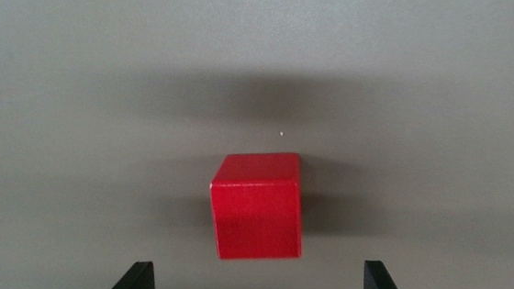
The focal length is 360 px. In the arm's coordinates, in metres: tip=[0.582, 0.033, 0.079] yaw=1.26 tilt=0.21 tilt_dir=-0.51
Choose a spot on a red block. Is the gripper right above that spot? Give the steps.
Red block: at (255, 186)
Spot straight below the gripper: (266, 225)
Error right in the picture ≈ -0.005 m
Error up in the picture ≈ 0.023 m
Picture right, in the arm's axes = (cos(yaw), sin(yaw)) = (cos(1.26), sin(1.26)) = (0.306, 0.952)
Picture up, in the arm's axes = (-sin(yaw), cos(yaw)) = (-0.952, 0.306)
Move = error right × picture right + error up × picture up = -0.005 × (0.306, 0.952) + 0.023 × (-0.952, 0.306) = (-0.023, 0.002) m
Target = tip + move = (0.582, 0.033) + (-0.023, 0.002) = (0.559, 0.035) m
Distance to move = √((-0.023)² + 0.002²) = 0.023 m
Lined up (within 0.02 m)? 0.023 ≥ 0.02, so no
